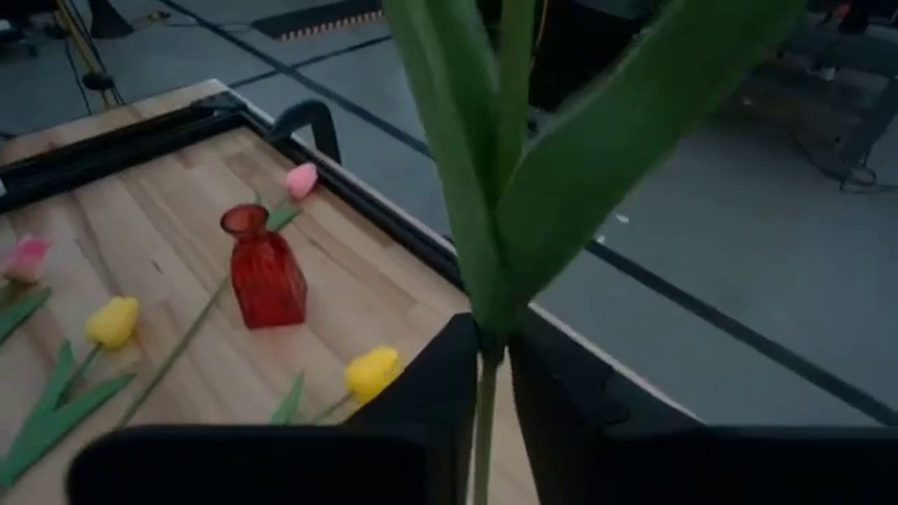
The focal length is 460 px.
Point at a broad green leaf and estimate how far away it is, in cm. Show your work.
Pixel: (619, 131)
Endpoints: (599, 87), (668, 152)
Apparent span = √((668 − 599)² + (152 − 87)²) = 95 px
True span ≈ 1.6 cm
Depth = focal length × true span / apparent span = 460 × 1.6 / 95 = 7.7 cm
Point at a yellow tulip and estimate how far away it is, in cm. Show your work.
Pixel: (110, 324)
Endpoints: (103, 309), (129, 335)
Apparent span = √((129 − 103)² + (335 − 309)²) = 37 px
True span ≈ 3.2 cm
Depth = focal length × true span / apparent span = 460 × 3.2 / 37 = 39.8 cm
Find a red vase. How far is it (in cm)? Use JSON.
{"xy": [267, 274], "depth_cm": 38.3}
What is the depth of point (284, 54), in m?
2.929
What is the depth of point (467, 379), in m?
0.073
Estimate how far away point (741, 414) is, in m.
1.273
